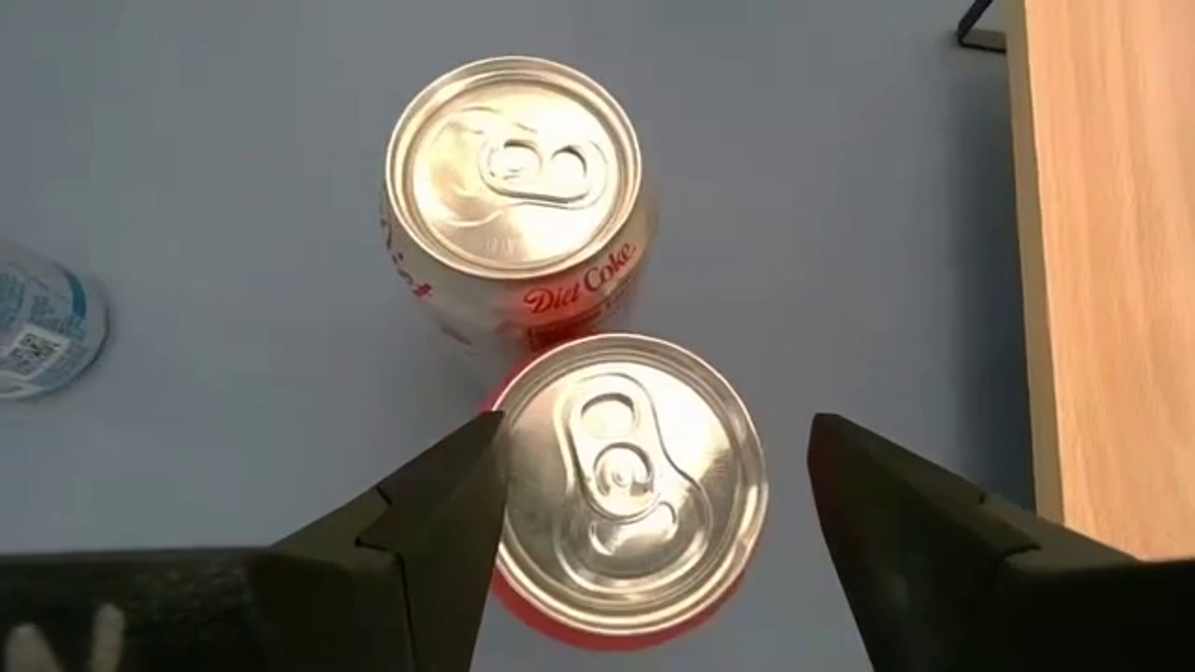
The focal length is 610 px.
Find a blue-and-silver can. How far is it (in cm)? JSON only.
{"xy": [51, 305], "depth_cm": 20.9}
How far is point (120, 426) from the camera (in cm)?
22.5
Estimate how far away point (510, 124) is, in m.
0.130
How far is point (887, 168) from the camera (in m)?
0.278
